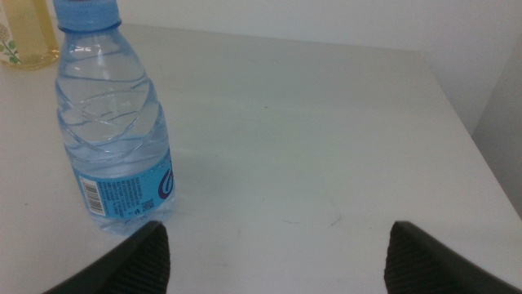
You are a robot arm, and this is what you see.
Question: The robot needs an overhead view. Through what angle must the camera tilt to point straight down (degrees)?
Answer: 52

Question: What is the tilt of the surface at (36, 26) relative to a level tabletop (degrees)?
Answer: 90

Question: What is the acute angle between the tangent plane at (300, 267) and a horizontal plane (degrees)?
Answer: 0

